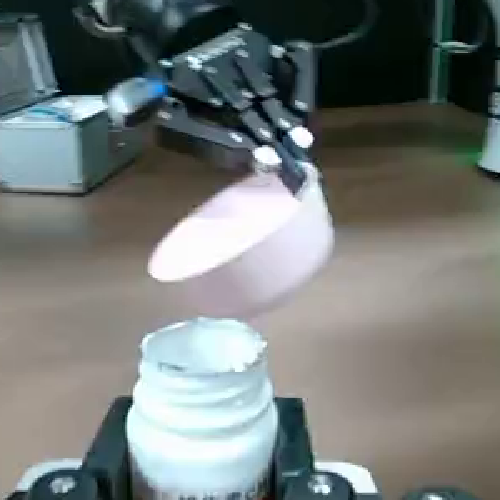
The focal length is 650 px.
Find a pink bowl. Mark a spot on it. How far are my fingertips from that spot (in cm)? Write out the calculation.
Where the fingertips would meet: pixel (210, 430), depth ≈ 15.6 cm
Pink bowl: pixel (250, 245), depth ≈ 35.7 cm
Ahead = object depth - fingertip depth = 35.7 - 15.6 = 20.1 cm
Right of the fingertips ≈ 1.2 cm
Down from the fingertips ≈ -3.7 cm
Total distance = √(ahead² + right² + down²) = √(20.1² + 1.2² + (-3.7)²) = 20.5 cm
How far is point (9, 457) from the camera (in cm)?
46.5
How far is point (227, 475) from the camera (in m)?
0.126
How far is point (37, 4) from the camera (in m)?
1.443
